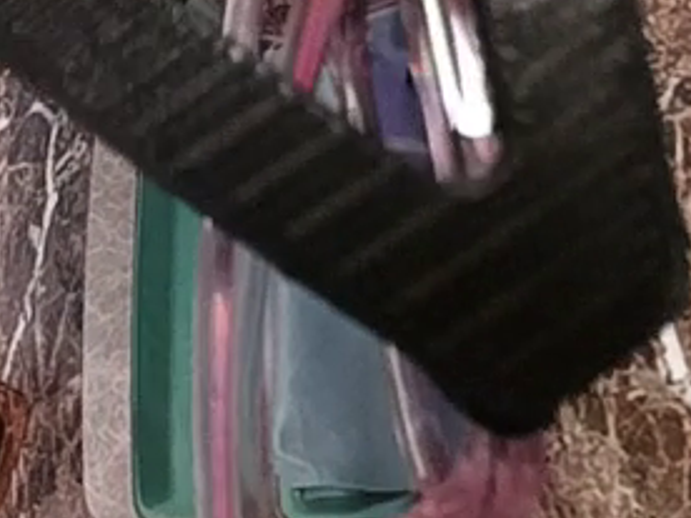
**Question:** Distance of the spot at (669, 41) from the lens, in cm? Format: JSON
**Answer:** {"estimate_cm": 23.3}

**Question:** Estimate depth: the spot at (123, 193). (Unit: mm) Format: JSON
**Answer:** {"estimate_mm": 213}

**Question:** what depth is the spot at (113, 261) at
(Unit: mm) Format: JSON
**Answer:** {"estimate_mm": 209}

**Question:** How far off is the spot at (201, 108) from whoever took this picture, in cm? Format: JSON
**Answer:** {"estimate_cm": 4.8}

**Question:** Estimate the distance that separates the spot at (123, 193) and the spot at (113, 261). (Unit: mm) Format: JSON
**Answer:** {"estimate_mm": 17}

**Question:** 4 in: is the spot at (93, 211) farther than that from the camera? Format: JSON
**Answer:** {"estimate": true}

